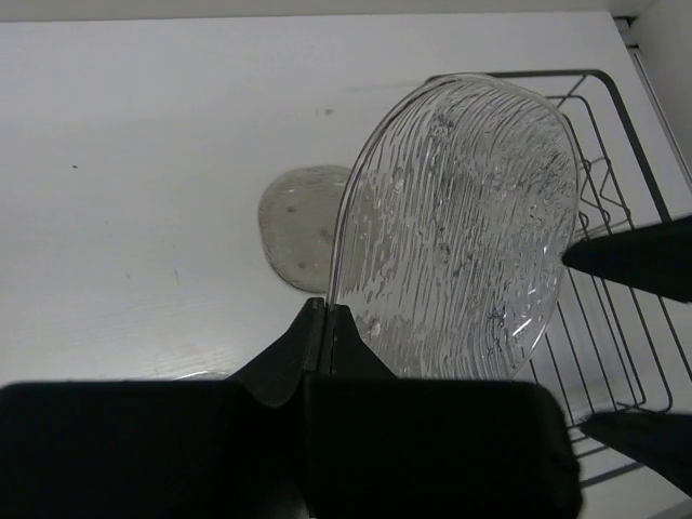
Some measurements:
Range to the point at (83, 116)?

approx. 450 mm

Report the depth value at the point at (659, 489).

approx. 494 mm

Looking at this photo, is the dish rack @ (606, 119) or the point at (429, 146) farther from where the picture was taken?

the dish rack @ (606, 119)

